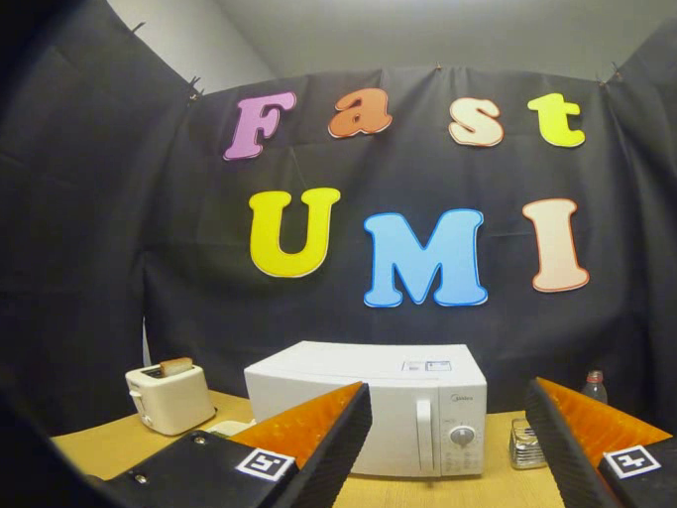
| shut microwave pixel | column 384, row 408 |
